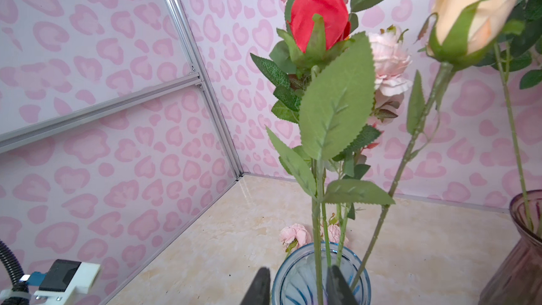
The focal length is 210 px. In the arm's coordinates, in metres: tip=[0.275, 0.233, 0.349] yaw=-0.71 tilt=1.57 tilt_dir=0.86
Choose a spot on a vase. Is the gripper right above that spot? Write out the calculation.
Vase: pixel (538, 301)
Going straight down, the gripper lands: below the image
Gap right in the image ≈ 0.236 m
Gap up in the image ≈ 0.084 m
Image right, in the arm's axes = (cos(yaw), sin(yaw)) = (cos(-0.71), sin(-0.71)) = (0.758, -0.652)
Image up, in the arm's axes = (-sin(yaw), cos(yaw)) = (0.652, 0.758)
Move = gap right × image right + gap up × image up = 0.236 × (0.758, -0.652) + 0.084 × (0.652, 0.758) = (0.234, -0.090) m
Target = tip + move = (0.275, 0.233) + (0.234, -0.090) = (0.509, 0.143) m
Distance to move = √(0.234² + (-0.090)²) = 0.251 m
Lined up (within 0.02 m)? 0.251 ≥ 0.02, so no
